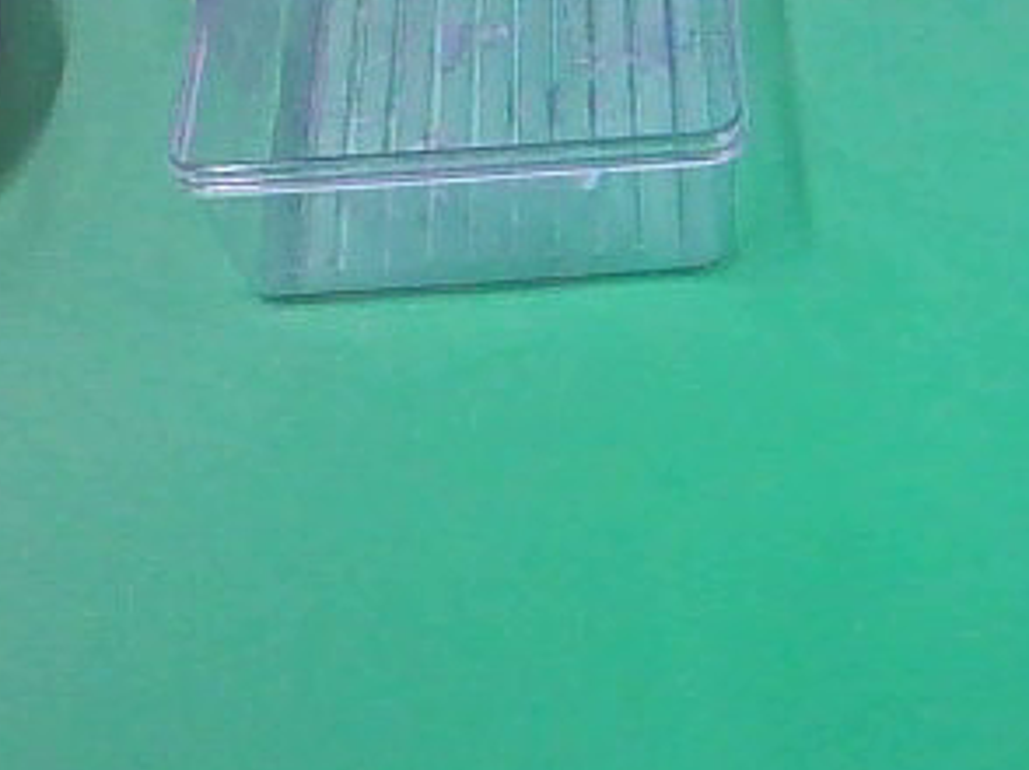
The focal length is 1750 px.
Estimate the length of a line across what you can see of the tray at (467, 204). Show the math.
Actual span ≈ 14.1 cm
Opposite edges: (197, 8), (740, 8)
Span in the image = 740 - 197 = 543 px
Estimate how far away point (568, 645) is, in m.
0.38
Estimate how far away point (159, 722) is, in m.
0.37
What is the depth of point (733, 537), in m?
0.39
